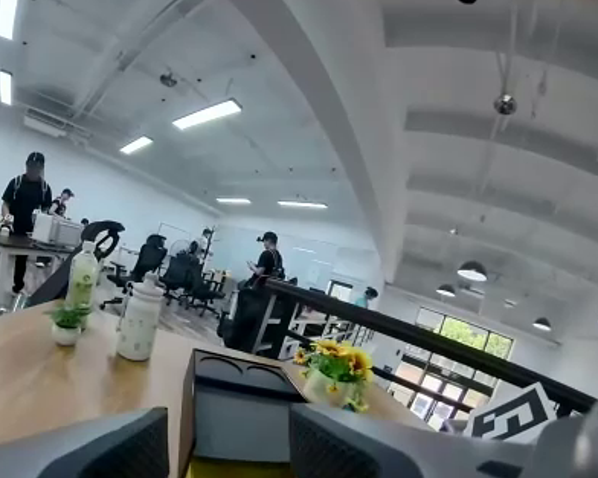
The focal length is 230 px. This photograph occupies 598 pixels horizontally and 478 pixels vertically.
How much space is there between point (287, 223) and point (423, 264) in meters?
3.570

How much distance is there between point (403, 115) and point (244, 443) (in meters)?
3.884

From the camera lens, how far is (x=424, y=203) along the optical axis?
4.958 metres

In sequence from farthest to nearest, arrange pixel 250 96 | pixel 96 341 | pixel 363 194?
pixel 250 96
pixel 363 194
pixel 96 341

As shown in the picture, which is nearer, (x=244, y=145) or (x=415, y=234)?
(x=244, y=145)

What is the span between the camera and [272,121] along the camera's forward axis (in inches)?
149.58

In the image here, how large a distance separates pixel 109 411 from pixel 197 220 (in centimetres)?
617.1

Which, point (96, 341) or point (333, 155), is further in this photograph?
point (333, 155)

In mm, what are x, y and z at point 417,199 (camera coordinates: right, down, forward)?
(2439, -871, 4891)

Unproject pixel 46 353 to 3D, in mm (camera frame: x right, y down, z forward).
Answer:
(-435, 179, 212)

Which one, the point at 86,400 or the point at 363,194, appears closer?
the point at 86,400

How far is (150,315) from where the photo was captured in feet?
1.226

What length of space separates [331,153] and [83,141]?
497.1cm

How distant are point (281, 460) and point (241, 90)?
3967mm

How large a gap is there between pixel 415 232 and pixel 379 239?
2.711 metres

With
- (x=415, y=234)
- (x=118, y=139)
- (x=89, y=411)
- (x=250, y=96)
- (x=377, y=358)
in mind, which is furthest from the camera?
(x=377, y=358)

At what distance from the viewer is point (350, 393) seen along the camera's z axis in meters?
0.449

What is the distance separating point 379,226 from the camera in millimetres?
3277

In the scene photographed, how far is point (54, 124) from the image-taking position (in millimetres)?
2922

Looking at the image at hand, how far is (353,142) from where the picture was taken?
1776 millimetres

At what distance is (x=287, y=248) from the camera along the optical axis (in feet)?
17.900

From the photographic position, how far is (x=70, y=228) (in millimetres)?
1472

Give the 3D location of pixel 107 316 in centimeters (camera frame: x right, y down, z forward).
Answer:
(-54.5, 20.3, 48.5)
